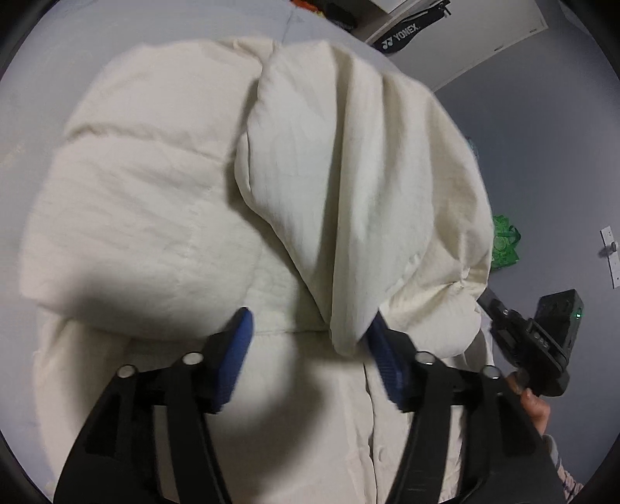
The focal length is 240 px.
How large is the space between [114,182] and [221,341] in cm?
10.6

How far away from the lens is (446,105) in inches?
60.05

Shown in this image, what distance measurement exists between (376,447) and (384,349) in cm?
14.8

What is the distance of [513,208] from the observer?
1.098m

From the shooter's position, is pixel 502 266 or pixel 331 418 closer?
pixel 331 418

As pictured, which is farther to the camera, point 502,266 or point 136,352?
point 502,266

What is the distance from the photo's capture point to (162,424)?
7.9 centimetres

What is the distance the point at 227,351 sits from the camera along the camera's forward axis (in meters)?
0.082

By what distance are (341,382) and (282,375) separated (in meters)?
0.053

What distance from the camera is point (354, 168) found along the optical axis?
4.24 inches

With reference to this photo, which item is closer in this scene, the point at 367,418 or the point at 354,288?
the point at 354,288

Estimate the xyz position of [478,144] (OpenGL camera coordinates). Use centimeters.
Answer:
(125.0, 82.7, -131.3)

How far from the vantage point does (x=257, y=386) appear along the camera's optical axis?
0.123 metres

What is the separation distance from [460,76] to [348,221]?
7.877 feet

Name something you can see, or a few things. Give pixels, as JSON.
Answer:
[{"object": "bed", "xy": [58, 78]}, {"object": "cream puffer jacket", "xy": [162, 186]}]

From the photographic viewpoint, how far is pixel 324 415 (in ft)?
0.458

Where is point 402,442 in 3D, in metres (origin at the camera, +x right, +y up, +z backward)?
(0.091, -0.184, -0.168)

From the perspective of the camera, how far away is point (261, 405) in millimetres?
119
